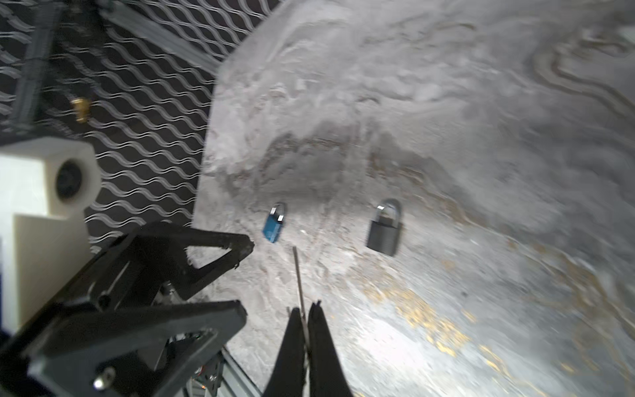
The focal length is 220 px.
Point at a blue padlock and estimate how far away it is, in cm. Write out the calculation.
Position in the image: (274, 222)
Edge pixels: (268, 239), (281, 202)
Size in pixels = √((281 − 268)² + (239 − 202)²) = 39 px
True size ≈ 6.3 cm
Distance = focal length × true size ÷ size in pixels = 220 × 6.3 ÷ 39 = 35.5 cm
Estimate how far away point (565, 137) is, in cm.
15.7
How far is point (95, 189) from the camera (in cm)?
12.9
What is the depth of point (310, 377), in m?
0.068
